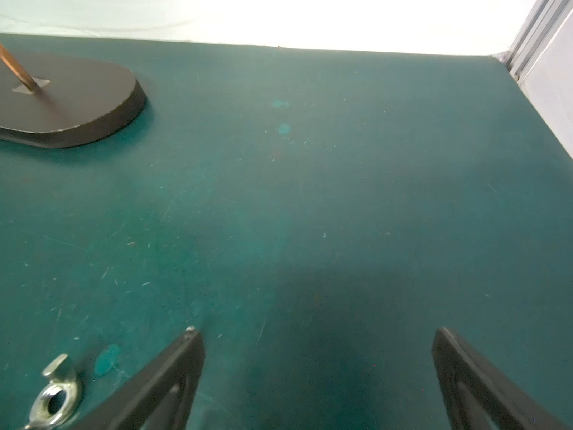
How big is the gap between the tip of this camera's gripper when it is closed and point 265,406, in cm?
7.0

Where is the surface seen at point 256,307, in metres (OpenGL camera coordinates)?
(-0.020, -0.060, -0.169)

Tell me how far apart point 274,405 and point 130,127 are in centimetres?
29.0

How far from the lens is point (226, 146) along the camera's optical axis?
261 millimetres

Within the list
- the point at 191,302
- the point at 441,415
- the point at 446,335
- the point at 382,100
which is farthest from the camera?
the point at 382,100

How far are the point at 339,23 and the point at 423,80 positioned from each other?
5.92 inches

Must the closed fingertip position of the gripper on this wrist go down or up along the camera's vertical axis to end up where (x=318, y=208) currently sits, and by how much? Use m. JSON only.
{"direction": "up", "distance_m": 0.056}

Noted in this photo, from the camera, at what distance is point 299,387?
0.14 metres

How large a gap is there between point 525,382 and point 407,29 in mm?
420

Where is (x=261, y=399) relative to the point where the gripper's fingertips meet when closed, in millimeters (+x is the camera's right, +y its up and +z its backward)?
(-21, -49, -45)

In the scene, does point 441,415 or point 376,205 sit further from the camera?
point 376,205

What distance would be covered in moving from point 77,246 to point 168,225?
6.7 cm

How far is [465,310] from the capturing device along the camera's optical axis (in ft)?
0.54

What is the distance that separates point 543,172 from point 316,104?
258 mm

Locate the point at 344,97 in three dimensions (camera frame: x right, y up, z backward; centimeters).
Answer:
(7.7, 14.4, -31.1)

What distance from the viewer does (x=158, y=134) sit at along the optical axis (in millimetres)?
273

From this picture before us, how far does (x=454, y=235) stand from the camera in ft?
0.65

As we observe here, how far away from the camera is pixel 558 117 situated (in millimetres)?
280

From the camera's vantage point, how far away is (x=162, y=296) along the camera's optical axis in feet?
0.58

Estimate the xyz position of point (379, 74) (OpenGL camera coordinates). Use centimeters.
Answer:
(13.7, 19.1, -34.2)

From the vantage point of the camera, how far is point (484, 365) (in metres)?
0.07

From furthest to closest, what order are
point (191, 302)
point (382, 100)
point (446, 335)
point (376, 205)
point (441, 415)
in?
point (382, 100), point (376, 205), point (191, 302), point (441, 415), point (446, 335)

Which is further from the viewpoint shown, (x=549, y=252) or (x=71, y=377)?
(x=549, y=252)

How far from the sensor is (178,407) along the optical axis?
0.09 meters

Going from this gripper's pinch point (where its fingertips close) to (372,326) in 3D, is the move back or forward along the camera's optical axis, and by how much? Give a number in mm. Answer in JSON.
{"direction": "forward", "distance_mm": 64}

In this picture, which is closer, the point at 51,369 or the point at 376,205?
the point at 51,369

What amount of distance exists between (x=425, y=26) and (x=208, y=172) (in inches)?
14.91
